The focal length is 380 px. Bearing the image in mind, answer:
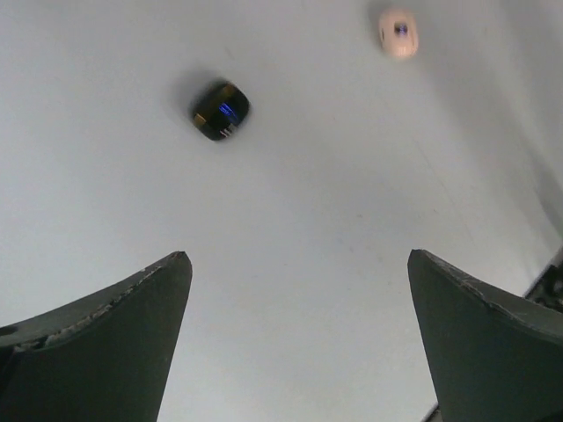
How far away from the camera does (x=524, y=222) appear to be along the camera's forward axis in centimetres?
50.9

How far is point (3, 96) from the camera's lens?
298 mm

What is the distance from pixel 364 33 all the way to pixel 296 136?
0.503 ft

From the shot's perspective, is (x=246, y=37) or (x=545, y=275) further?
(x=545, y=275)

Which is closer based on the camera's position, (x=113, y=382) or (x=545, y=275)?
(x=113, y=382)

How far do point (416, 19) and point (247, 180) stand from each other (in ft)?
0.981

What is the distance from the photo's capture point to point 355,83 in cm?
41.6

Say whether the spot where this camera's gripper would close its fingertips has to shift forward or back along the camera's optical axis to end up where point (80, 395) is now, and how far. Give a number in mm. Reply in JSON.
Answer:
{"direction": "back", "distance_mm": 69}

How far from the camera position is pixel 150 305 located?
0.115m

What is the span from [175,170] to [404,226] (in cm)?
25.8

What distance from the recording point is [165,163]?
33.9 cm

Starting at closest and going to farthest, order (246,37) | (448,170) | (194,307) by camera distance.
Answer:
(194,307) → (246,37) → (448,170)

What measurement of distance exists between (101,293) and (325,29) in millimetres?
384

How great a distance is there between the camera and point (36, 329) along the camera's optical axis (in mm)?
78

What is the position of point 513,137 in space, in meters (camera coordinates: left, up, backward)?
(-0.324, 0.103, -0.508)

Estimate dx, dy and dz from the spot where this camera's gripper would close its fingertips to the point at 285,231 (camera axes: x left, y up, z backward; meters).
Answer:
(0.002, -0.001, -0.228)

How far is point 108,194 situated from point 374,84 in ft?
0.984

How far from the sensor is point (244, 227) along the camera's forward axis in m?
0.361

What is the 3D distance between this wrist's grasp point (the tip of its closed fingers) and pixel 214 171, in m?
0.223

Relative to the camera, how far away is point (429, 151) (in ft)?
1.480

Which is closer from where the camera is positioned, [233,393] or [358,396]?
[233,393]

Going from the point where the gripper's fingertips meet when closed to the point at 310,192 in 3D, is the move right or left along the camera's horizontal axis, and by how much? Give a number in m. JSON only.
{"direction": "right", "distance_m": 0.024}

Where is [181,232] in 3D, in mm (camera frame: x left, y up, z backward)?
(88, -19, -340)

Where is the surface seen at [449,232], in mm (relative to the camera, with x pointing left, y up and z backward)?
(-209, -27, -457)

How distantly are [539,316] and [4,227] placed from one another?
1.116ft

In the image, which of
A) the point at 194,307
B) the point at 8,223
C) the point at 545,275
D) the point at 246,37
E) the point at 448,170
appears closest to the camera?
the point at 8,223

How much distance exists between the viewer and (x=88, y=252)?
0.313 metres
